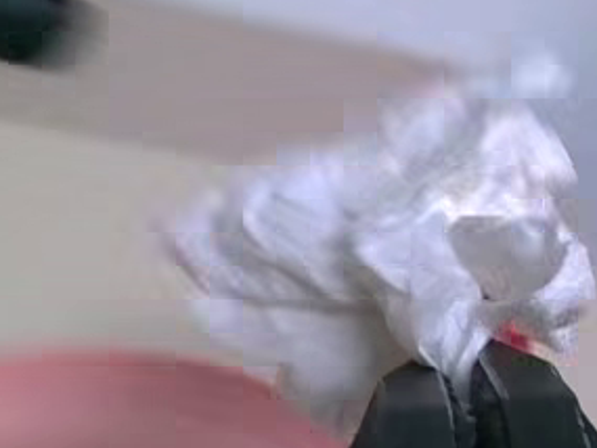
Measured point to point, the crumpled tissue seen at x=390, y=239 and the point at x=332, y=162 are 0.8 inches apart.
The actual distance between the point at x=484, y=158 and the point at x=489, y=340 is close to 1.3 inches.
Relative to the camera, the crumpled tissue seen at x=390, y=239 sits at a depth of 4.1 inches.
Of the point at x=99, y=382 and the point at x=101, y=34, the more distant from the viewpoint is the point at x=101, y=34.
The distance from the point at x=99, y=382 to the point at x=101, y=34 is 12.6 inches.
The distance between the lens and the point at x=476, y=130 is 4.9 inches.
